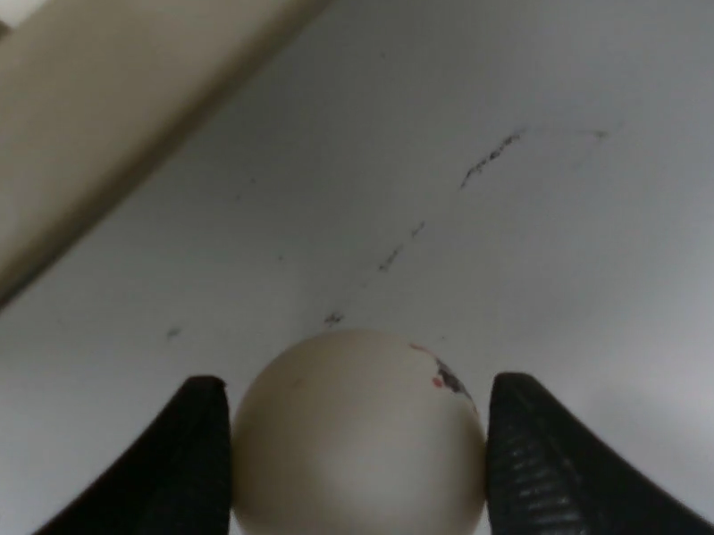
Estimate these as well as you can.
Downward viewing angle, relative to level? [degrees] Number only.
85
